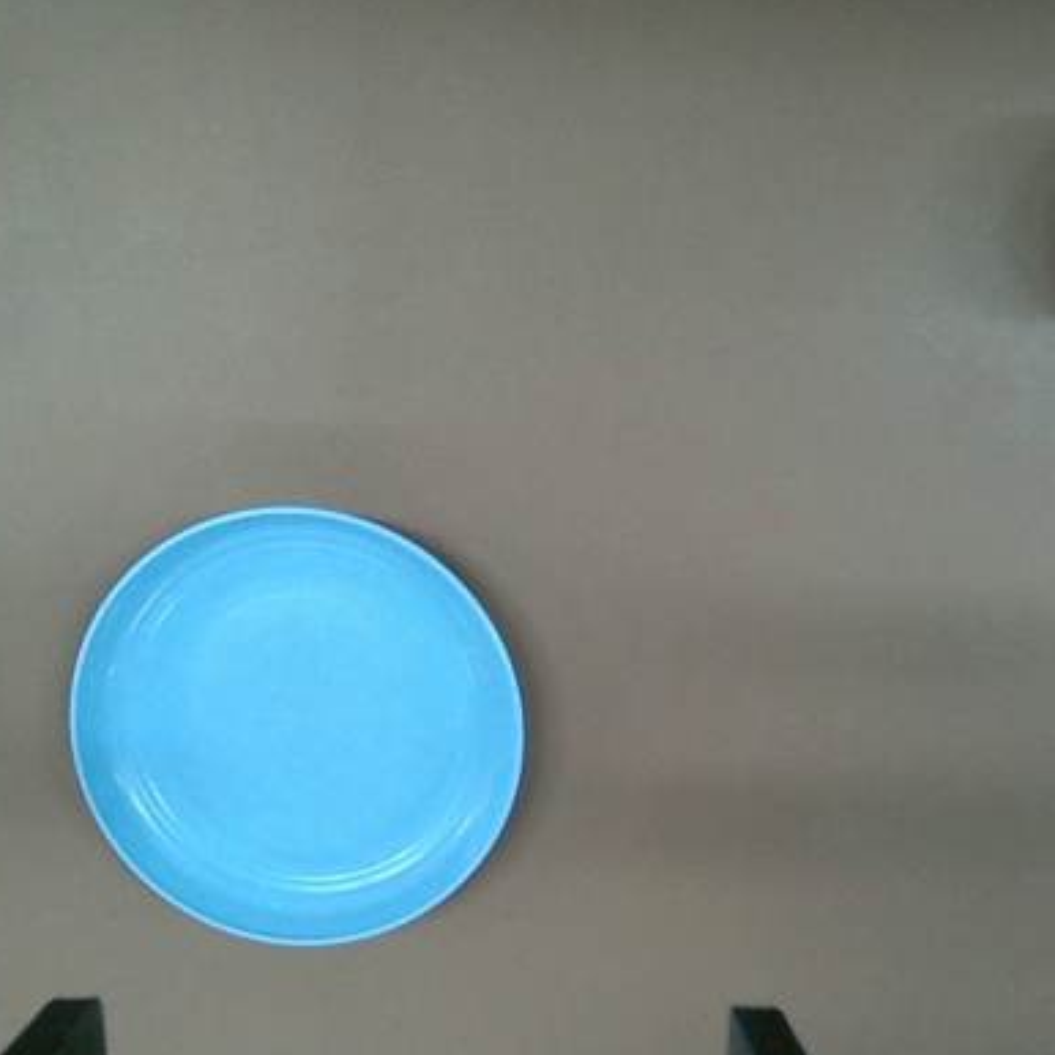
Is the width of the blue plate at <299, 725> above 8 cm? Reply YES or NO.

YES

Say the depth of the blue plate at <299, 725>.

around 48.0 cm

